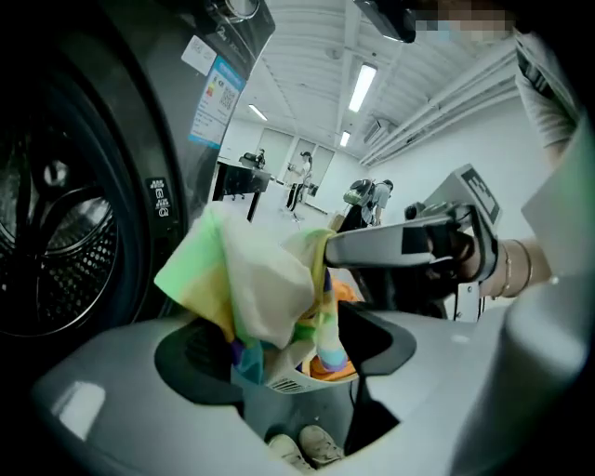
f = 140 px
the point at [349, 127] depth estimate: 2.90 meters
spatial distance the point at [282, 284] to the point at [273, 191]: 3.07 meters
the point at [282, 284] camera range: 0.09 meters
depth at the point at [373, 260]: 0.07 meters
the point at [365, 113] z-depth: 2.08 meters
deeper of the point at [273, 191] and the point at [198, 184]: The point at [273, 191]
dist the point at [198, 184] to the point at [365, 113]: 3.43 meters
